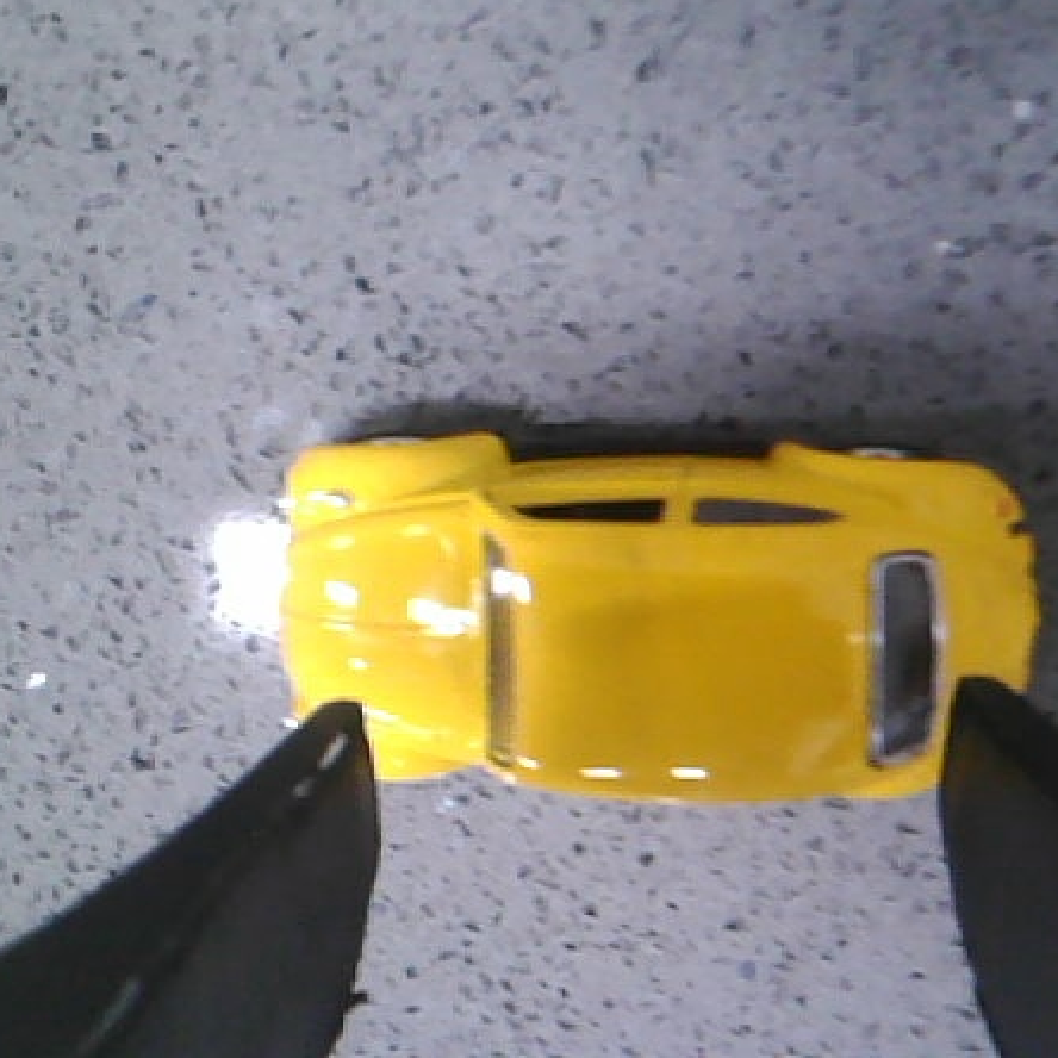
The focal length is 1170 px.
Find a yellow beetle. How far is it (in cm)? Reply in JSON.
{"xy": [637, 627], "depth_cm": 14.2}
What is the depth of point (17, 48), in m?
0.176
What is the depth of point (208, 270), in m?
0.177
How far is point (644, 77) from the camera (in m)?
0.168
